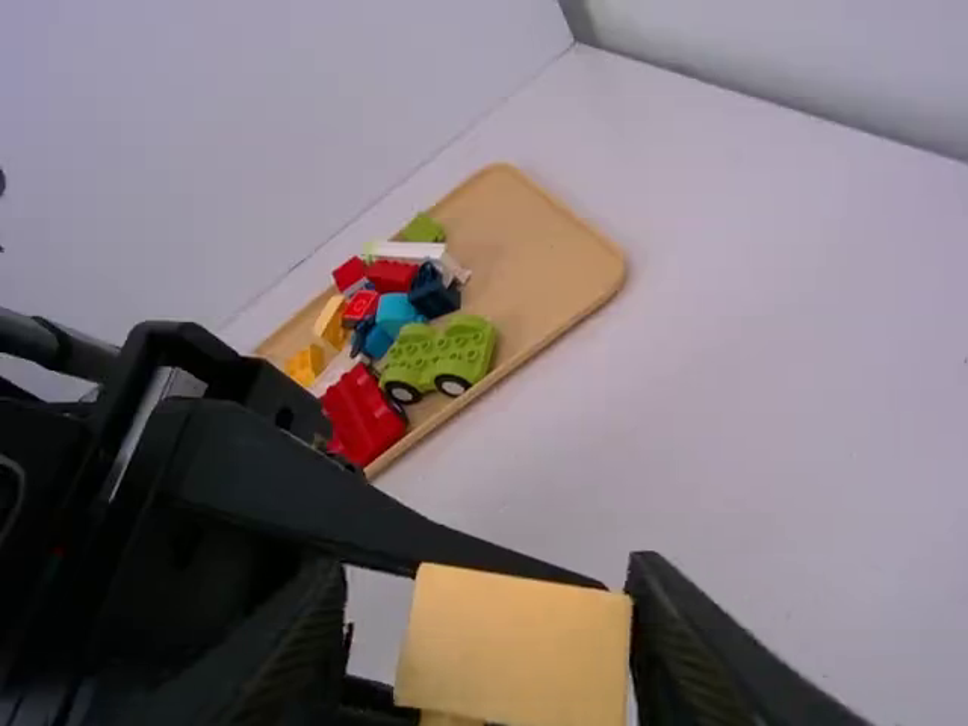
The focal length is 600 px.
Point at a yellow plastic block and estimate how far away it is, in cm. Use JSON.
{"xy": [516, 651], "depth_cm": 8.3}
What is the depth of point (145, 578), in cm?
10.2
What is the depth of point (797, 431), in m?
0.31
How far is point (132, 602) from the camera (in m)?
0.10
